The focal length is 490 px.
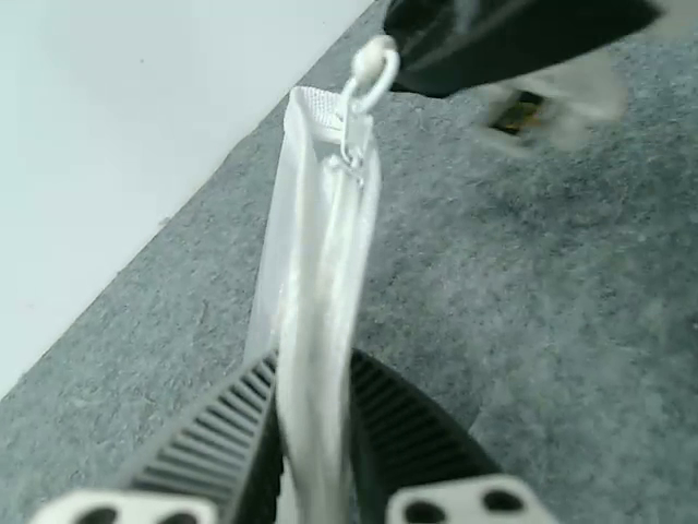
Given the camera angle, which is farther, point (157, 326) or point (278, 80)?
point (278, 80)

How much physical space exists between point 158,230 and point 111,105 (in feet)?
0.422

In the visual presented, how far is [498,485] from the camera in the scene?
0.246 feet

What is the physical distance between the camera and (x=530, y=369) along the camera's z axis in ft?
0.771

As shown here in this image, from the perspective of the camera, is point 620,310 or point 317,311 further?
point 620,310

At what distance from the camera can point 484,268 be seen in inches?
10.79

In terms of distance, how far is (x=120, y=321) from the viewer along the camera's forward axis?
45.5 cm

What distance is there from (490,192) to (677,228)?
0.324 feet

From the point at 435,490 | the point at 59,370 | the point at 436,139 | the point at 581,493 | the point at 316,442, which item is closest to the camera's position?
the point at 435,490

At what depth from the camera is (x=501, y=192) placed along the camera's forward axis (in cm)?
29.7

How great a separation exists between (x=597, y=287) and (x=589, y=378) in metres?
0.047

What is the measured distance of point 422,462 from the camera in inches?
3.34

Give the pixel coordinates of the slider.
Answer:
[351,137]

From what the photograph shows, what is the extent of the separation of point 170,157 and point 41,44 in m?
0.144

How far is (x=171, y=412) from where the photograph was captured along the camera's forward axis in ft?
1.196

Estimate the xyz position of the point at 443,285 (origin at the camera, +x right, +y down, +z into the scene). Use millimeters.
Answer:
(54, 10, 279)

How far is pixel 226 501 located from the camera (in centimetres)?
7.7

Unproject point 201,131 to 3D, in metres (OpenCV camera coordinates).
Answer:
(-0.158, -0.146, 0.528)

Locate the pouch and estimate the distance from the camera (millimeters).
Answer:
(317, 273), 123 millimeters
